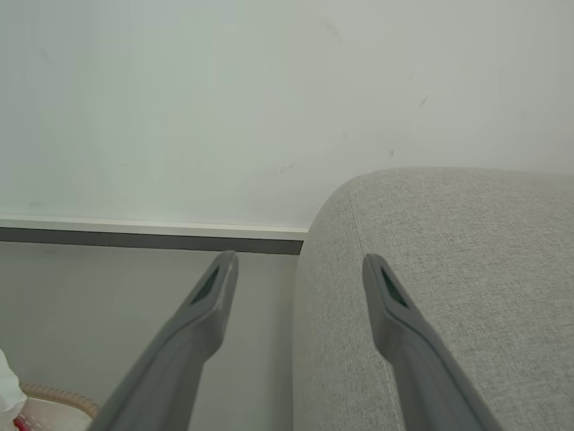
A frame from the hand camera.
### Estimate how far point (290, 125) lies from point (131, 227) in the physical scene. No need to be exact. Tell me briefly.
Roughly 383 mm.

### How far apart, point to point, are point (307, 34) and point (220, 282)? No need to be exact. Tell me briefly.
roughly 475 mm

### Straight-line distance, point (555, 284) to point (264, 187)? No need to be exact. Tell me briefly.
Approximately 495 mm.

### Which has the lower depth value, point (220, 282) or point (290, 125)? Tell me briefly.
Pretty sure it's point (220, 282).

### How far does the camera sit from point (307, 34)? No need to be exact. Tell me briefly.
Depth: 474 mm.

